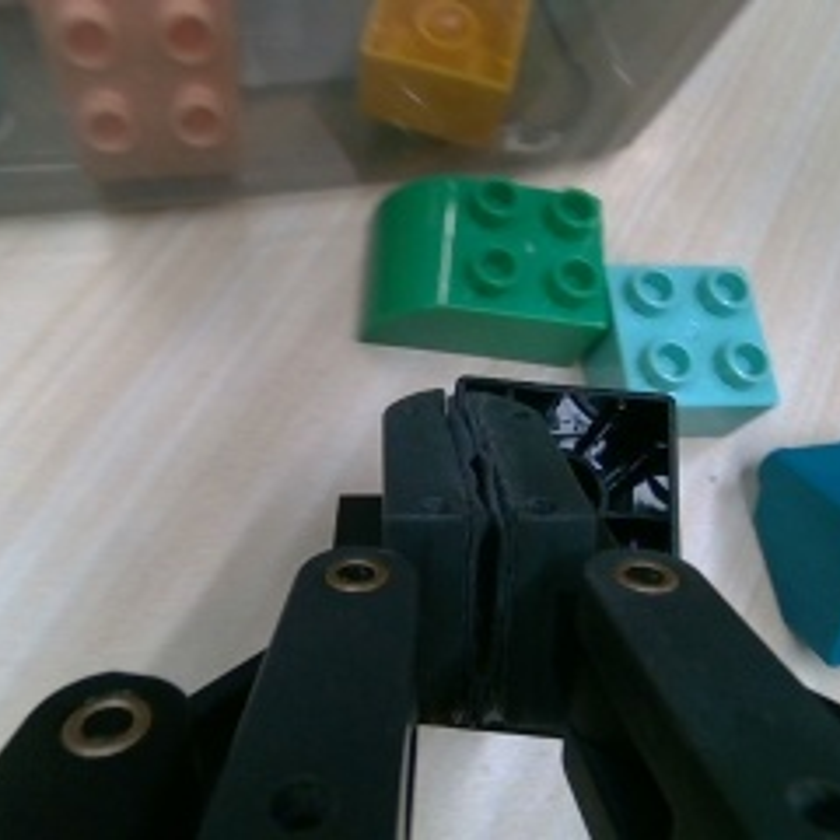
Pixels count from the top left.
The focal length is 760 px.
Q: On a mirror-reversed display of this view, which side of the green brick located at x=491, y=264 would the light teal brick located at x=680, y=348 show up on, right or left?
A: left
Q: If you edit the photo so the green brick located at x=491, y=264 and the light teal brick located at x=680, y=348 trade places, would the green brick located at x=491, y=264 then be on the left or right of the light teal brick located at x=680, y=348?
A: right
